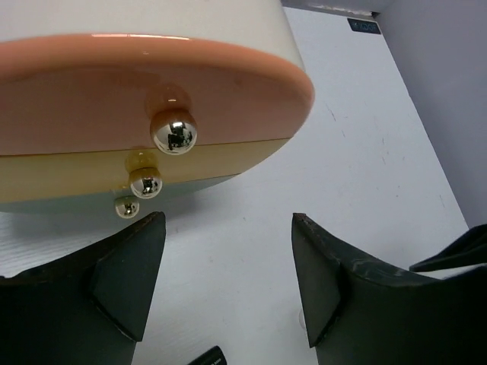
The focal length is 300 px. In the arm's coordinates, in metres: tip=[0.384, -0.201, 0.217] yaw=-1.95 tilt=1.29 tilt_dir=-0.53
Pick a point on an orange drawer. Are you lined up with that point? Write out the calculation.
Orange drawer: at (91, 84)
Where the gripper would land if it went straight down: (143, 261)
Error right in the picture ~ -0.070 m
Error up in the picture ~ 0.035 m
Picture right, in the arm's axes = (cos(yaw), sin(yaw)) = (cos(-1.95), sin(-1.95)) = (-0.370, -0.929)
Picture up, in the arm's axes = (-sin(yaw), cos(yaw)) = (0.929, -0.370)
Move = error right * picture right + error up * picture up = -0.070 * (-0.370, -0.929) + 0.035 * (0.929, -0.370) = (0.058, 0.052) m
Goal = tip + move = (0.384, -0.201) + (0.058, 0.052) = (0.442, -0.149) m
Length of the move = sqrt(0.058**2 + 0.052**2) = 0.078 m
Lined up (within 0.02 m)? 0.078 >= 0.02, so no
